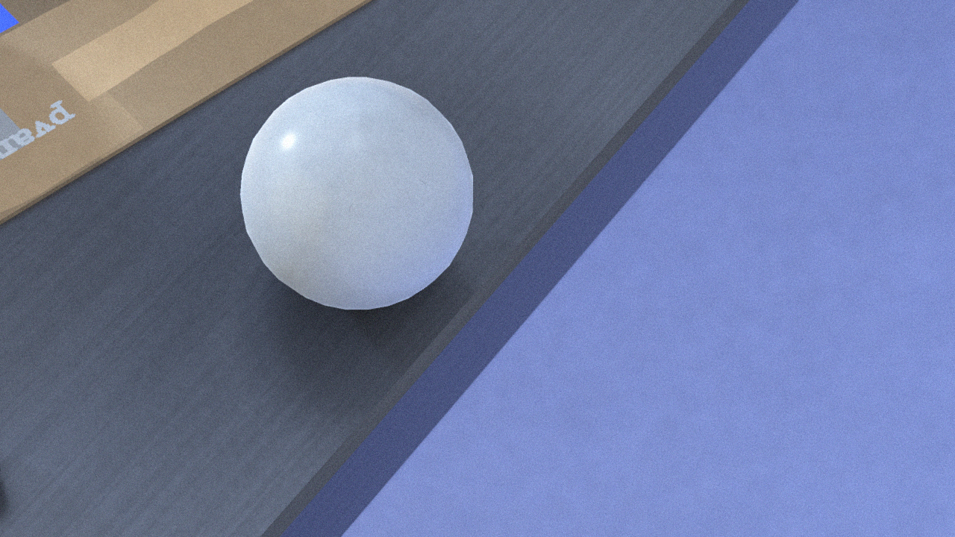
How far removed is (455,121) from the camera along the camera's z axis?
385mm

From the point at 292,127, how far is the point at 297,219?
0.055 feet

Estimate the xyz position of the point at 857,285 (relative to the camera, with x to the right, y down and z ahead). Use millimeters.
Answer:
(260, 11, 1286)

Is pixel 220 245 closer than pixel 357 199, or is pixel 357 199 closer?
pixel 357 199

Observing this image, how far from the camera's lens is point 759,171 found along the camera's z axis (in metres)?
1.34

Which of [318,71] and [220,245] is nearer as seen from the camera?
[220,245]

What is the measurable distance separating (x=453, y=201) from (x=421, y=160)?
0.01m

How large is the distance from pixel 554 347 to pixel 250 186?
92.2cm

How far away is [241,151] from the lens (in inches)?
14.95

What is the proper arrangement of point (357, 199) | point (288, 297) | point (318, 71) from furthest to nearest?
point (318, 71) → point (288, 297) → point (357, 199)

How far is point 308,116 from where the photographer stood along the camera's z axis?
0.33m

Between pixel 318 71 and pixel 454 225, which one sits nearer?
pixel 454 225

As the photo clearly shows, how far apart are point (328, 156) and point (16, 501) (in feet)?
0.27

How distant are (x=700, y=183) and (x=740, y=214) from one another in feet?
0.12

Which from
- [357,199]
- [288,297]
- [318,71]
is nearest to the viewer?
[357,199]

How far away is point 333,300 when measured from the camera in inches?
13.37

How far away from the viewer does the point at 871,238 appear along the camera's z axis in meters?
1.31

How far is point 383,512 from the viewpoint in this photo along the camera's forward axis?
1175mm

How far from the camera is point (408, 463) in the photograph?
3.924ft

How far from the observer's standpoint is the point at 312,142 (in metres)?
0.33

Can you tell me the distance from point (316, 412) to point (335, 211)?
41 mm

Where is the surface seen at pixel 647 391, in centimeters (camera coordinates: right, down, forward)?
(11.1, 8.1, 123.2)

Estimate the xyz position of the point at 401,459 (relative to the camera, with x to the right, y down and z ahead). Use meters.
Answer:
(-0.015, 0.037, 0.366)
